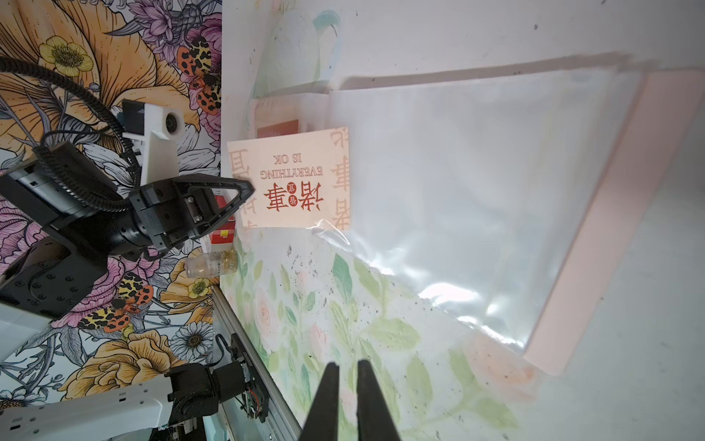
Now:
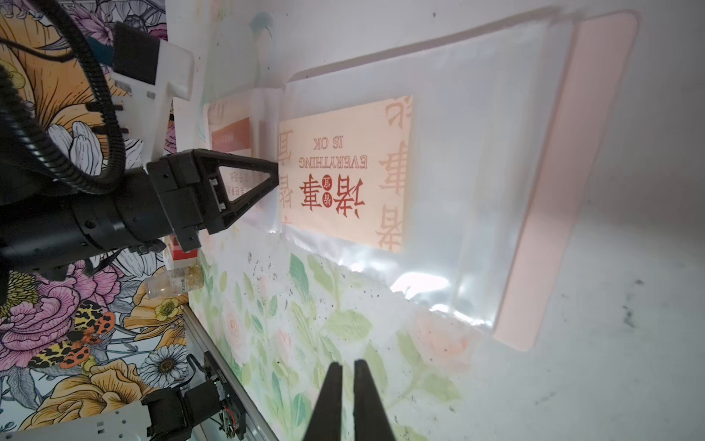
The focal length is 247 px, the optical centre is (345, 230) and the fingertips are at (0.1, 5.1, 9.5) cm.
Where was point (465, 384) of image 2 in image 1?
[525, 414]
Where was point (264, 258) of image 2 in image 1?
[306, 253]
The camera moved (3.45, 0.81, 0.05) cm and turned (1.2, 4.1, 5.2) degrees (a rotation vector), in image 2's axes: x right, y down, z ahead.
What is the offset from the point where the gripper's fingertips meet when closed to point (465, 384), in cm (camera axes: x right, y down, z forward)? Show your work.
Match in image 1: (525, 414)
Lens distortion: small
Corrected for the turn = (525, 414) rotated by (-1.2, -4.1, -5.2) degrees = (517, 397)
Parallax in x = 517 - 465 = 52 px
Pixels from centre = 517 - 345 = 172 px
Depth = (focal length * move right - pixels from centre * move ahead) / parallax = (247 * 3.45 - 172 * 0.05) / 52 = (852.15 - 8.6) / 52 = 843.55 / 52 = 16.2 cm
Right of the camera ~ 7.8 cm
Down from the camera ~ 9.4 cm
Offset = (right, down, depth) - fingertips = (7.8, 9.4, 16.2) - (0.1, 5.1, 9.5) = (7.7, 4.3, 6.7) cm
Between the fingers? no
